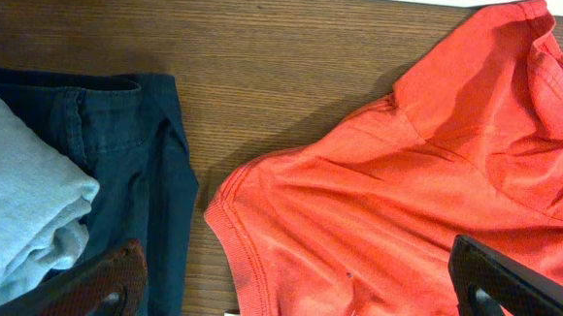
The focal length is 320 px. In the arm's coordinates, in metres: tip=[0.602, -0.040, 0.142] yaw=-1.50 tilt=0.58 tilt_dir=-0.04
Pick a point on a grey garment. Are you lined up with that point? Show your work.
Grey garment: at (43, 191)
Going straight down, the gripper lands at: (285, 210)
Offset right in the picture ≈ -0.123 m
Offset up in the picture ≈ 0.016 m
Picture right, in the arm's axes = (cos(yaw), sin(yaw)) = (cos(-1.50), sin(-1.50)) = (0.071, -0.997)
Picture up, in the arm's axes = (-sin(yaw), cos(yaw)) = (0.997, 0.071)
Move = offset right × picture right + offset up × picture up = -0.123 × (0.071, -0.997) + 0.016 × (0.997, 0.071) = (0.007, 0.124) m
Goal = tip + move = (0.602, -0.040) + (0.007, 0.124) = (0.609, 0.084) m
Length of the move = √(0.007² + 0.124²) = 0.124 m
Lined up (within 0.02 m)? 0.124 ≥ 0.02, so no
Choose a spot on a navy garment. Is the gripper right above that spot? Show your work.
Navy garment: at (108, 118)
Going straight down, the gripper lands at: (285, 210)
Offset right in the picture ≈ -0.108 m
Offset up in the picture ≈ 0.058 m
Picture right, in the arm's axes = (cos(yaw), sin(yaw)) = (cos(-1.50), sin(-1.50)) = (0.071, -0.997)
Picture up, in the arm's axes = (-sin(yaw), cos(yaw)) = (0.997, 0.071)
Move = offset right × picture right + offset up × picture up = -0.108 × (0.071, -0.997) + 0.058 × (0.997, 0.071) = (0.050, 0.112) m
Goal = tip + move = (0.602, -0.040) + (0.050, 0.112) = (0.652, 0.072) m
Length of the move = √(0.050² + 0.112²) = 0.123 m
Lined up (within 0.02 m)? 0.123 ≥ 0.02, so no
